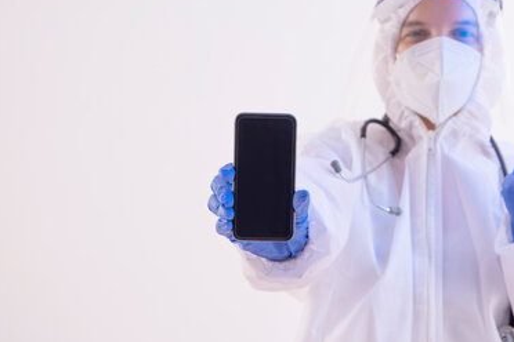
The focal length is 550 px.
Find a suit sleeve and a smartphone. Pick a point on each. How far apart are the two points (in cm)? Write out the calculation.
Suit sleeve: pixel (318, 221), depth ≈ 71.1 cm
Smartphone: pixel (264, 177), depth ≈ 65.8 cm
Difference in the image plane ≈ 8.7 cm
Depth difference = 71.1 − 65.8 = 5.3 cm
Distance = √(difference in the image plane² + depth difference²) = √(8.7² + 5.3²) = 10.2 cm
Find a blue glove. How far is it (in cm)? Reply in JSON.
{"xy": [257, 247], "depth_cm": 69.4}
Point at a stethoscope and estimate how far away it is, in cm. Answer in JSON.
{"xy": [503, 330], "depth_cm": 79.2}
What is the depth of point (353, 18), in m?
1.364
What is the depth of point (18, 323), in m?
1.257
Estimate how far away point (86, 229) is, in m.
1.249
